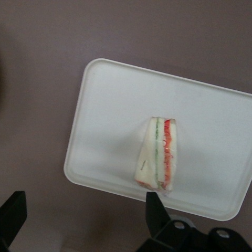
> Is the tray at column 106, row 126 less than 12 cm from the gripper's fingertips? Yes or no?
No.
